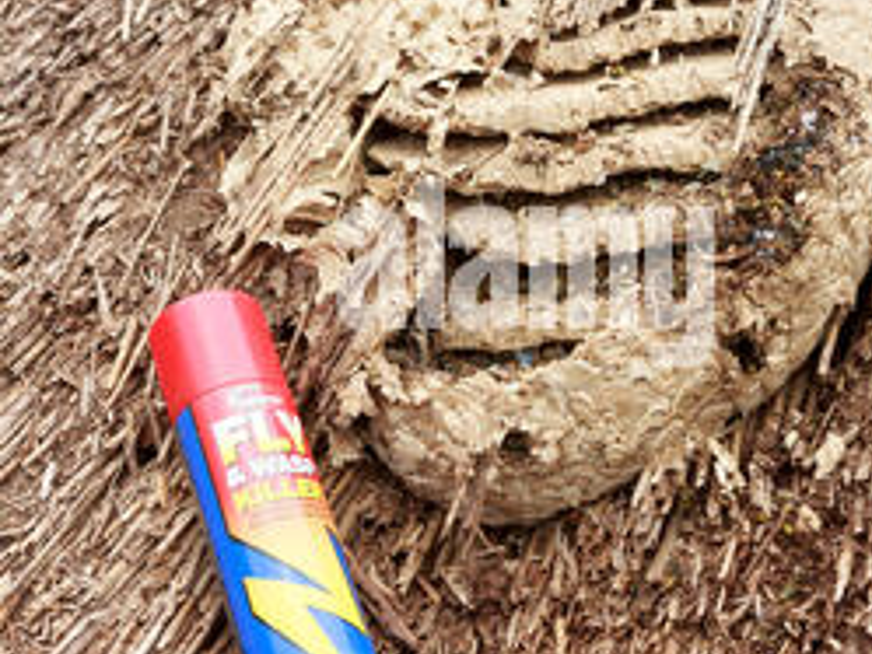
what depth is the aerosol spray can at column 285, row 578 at 0.934 meters
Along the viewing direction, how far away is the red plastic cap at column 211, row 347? 0.975 meters
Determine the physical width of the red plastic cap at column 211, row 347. 0.051 meters
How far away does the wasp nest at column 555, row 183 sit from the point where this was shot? 1.015 meters
